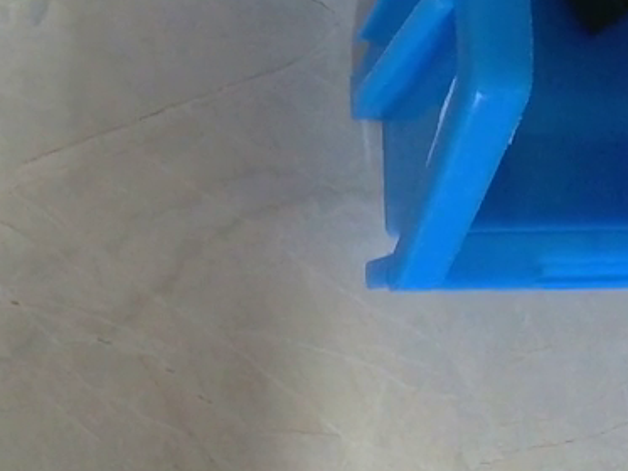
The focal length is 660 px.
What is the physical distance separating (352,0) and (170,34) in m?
0.065

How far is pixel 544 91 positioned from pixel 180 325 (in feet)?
0.501

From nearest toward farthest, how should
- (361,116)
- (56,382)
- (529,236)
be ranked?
(529,236) → (56,382) → (361,116)

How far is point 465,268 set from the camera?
0.179 metres

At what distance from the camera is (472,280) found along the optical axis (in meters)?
0.180

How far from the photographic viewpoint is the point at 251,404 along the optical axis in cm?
22.1

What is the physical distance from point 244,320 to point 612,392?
0.135m

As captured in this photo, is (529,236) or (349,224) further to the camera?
(349,224)

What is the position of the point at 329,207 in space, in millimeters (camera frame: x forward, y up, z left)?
(232, 9, -5)

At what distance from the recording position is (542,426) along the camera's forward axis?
23.7 centimetres

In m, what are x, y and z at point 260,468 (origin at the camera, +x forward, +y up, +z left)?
(0.220, -0.079, 0.018)

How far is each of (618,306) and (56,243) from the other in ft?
0.654

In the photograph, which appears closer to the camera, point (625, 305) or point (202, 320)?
point (202, 320)

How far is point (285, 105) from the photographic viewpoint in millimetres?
232

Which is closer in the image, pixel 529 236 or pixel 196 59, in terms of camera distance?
pixel 529 236

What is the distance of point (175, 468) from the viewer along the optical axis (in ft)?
0.705

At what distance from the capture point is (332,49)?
237 millimetres

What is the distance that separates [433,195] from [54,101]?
13.8 cm

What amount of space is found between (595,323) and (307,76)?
0.135 metres

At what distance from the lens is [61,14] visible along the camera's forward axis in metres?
0.223

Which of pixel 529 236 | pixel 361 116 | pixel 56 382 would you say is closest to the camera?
pixel 529 236

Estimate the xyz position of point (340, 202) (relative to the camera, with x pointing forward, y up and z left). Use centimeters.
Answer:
(23.2, 1.1, -0.9)

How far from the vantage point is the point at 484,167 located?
143 millimetres
